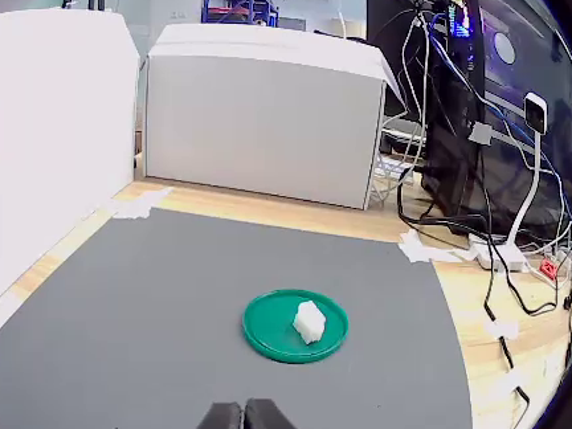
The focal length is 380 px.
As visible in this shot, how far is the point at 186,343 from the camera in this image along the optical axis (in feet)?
0.842

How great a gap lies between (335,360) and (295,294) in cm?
8.4

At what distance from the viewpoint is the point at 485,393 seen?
20.6cm

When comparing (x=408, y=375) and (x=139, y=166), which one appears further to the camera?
(x=139, y=166)

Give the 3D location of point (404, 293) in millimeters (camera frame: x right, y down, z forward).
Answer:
(123, 79, 349)

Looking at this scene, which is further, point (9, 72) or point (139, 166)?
point (139, 166)

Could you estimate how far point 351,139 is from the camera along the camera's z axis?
49.0 centimetres

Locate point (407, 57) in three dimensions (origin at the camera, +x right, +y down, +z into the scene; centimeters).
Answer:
(23.1, -27.8, 57.3)

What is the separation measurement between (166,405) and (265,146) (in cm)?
38.0

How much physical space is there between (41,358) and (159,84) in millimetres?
410

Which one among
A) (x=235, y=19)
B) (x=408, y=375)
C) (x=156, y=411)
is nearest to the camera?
(x=156, y=411)

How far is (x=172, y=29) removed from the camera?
0.490 meters

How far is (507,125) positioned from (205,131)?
46.8 cm

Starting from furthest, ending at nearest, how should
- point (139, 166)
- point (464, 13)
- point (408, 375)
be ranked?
point (139, 166), point (464, 13), point (408, 375)

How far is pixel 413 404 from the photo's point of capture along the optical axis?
21.2 cm

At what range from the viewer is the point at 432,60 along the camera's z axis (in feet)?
1.700

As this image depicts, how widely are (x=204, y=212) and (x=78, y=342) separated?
259 millimetres

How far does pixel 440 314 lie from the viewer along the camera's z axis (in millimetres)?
316

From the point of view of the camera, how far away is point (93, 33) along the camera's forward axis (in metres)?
0.341

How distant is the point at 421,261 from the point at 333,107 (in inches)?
8.98

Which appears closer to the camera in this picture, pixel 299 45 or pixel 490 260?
pixel 490 260

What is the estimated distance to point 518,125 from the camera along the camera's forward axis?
0.425m

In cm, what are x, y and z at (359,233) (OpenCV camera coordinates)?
(9.2, 2.4, 46.0)
